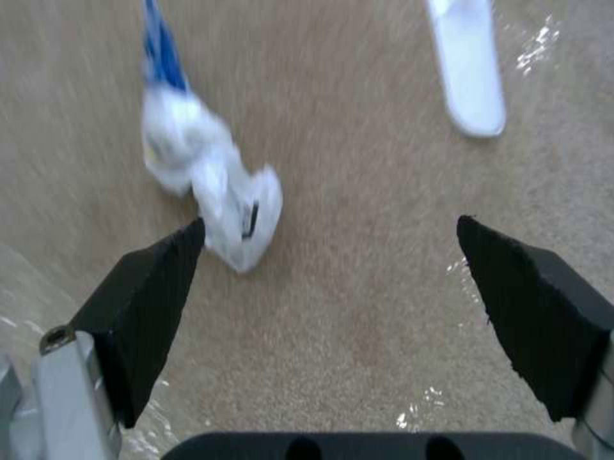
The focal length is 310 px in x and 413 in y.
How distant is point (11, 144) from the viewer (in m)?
0.23

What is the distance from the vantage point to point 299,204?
28.2 cm

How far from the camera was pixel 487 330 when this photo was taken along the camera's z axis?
1.030ft

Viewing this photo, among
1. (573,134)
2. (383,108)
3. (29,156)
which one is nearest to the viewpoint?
(29,156)

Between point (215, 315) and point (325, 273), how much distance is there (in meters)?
0.10

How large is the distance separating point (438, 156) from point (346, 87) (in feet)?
0.37

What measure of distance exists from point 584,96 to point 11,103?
2.070ft

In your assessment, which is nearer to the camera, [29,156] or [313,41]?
[29,156]

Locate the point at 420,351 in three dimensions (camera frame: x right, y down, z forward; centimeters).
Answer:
(10.4, 8.4, 28.9)

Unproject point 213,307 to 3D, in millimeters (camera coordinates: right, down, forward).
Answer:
(-75, 46, 246)

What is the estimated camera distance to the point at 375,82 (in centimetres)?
33.0

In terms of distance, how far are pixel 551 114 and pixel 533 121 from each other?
0.03 meters

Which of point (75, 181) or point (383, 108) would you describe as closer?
point (75, 181)

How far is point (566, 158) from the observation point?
0.39 metres

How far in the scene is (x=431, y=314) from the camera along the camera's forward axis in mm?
299

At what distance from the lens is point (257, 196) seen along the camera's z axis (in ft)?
0.77

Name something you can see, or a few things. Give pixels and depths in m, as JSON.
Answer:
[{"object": "white insole", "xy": [467, 71], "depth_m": 0.361}]

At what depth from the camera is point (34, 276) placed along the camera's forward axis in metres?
0.22
